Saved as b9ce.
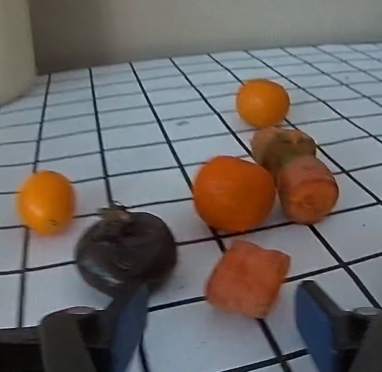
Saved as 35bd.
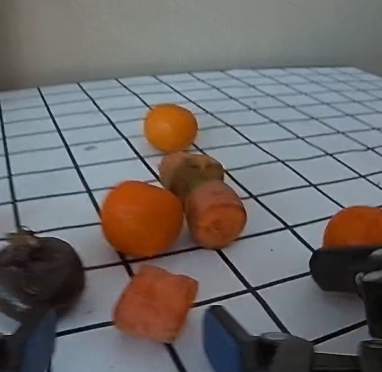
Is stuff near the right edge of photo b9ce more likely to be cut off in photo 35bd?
No
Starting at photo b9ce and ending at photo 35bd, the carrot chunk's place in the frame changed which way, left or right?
Left
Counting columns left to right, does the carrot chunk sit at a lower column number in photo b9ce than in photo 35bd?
No
